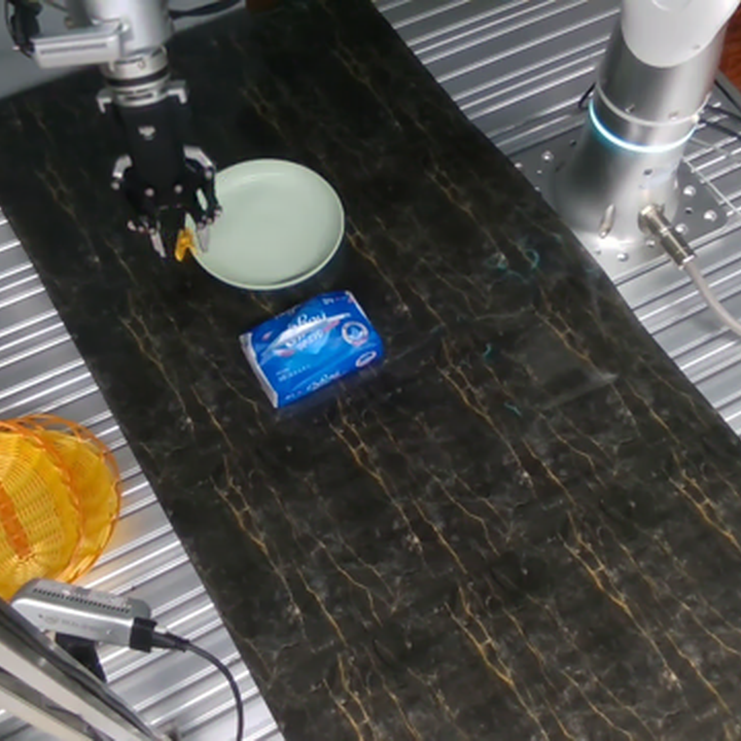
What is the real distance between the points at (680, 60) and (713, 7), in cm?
8.0
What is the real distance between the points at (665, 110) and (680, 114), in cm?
2.1
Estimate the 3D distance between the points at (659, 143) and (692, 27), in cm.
17.4
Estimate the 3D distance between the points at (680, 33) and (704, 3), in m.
0.05
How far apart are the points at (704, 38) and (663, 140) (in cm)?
15.7
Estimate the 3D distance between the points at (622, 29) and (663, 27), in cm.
5.6
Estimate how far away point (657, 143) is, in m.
1.07
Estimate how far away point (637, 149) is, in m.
1.08
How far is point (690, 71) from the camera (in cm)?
97.4
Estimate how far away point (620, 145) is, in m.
1.08
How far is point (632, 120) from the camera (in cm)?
104.6
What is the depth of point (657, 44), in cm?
94.9
